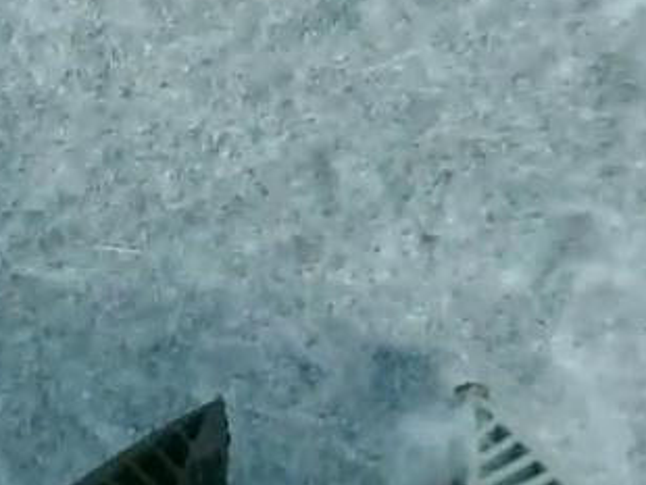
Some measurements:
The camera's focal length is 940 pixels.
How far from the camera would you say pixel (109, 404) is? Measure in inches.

About 5.4in.

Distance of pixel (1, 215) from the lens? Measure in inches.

Depth: 5.6in.

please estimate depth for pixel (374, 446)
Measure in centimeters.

Looks like 13.4cm.

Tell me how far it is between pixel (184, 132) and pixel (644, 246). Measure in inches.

Somewhere around 2.7in.

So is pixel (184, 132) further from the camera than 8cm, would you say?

Yes

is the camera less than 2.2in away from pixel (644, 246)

No

